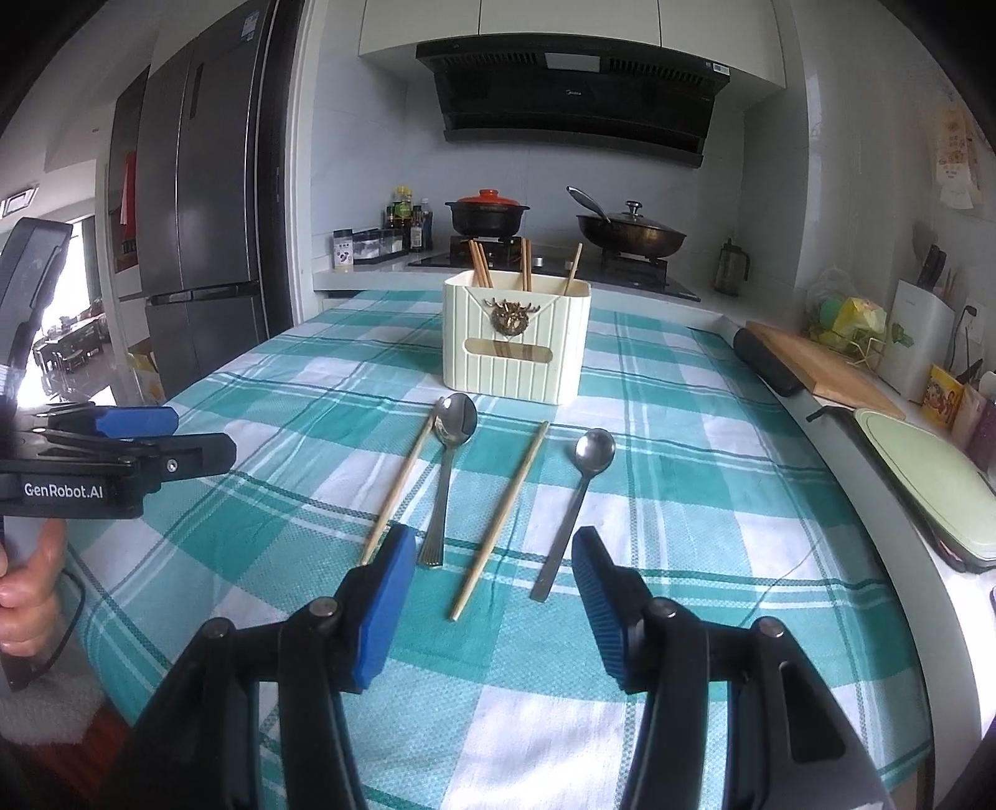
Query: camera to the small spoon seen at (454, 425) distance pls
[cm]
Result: 36.3 cm
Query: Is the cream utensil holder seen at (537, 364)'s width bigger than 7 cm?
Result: yes
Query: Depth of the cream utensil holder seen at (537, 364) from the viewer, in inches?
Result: 16.1 in
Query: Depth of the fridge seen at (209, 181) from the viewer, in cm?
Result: 73.7 cm
